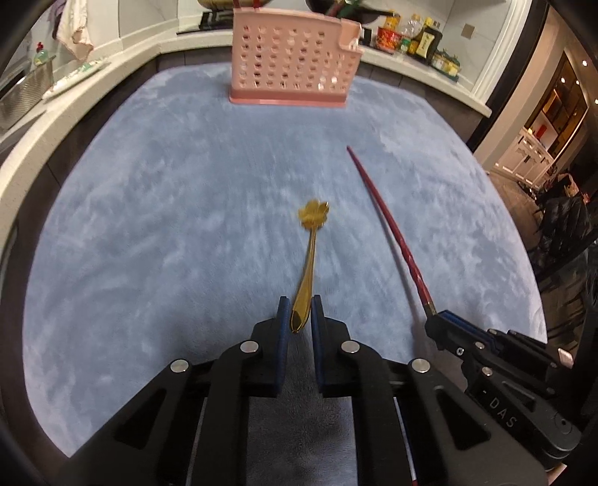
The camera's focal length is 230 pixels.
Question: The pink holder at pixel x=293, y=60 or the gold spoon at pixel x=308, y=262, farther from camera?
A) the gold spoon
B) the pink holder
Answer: B

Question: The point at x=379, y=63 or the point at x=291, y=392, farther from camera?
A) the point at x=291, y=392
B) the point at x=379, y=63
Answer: B

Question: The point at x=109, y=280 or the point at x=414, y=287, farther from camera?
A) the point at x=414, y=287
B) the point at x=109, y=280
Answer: A

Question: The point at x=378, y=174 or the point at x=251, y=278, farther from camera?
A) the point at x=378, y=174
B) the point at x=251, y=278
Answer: A

